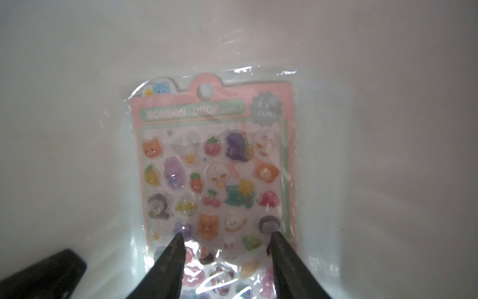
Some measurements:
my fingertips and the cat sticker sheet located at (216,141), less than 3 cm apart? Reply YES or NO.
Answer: NO
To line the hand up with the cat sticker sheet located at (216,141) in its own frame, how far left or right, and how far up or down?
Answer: left by 0.8 cm, up by 4.7 cm
